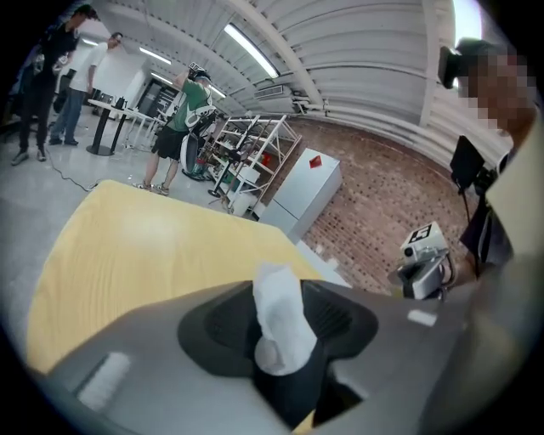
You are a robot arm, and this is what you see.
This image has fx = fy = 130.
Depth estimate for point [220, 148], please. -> Looks like 384.2 centimeters.
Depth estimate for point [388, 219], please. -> Looks like 133.4 centimeters.
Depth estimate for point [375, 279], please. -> Looks like 129.6 centimeters.
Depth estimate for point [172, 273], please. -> Looks like 14.2 centimeters.
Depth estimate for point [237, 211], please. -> Looks like 226.7 centimeters.
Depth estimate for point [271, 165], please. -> Looks like 274.6 centimeters.
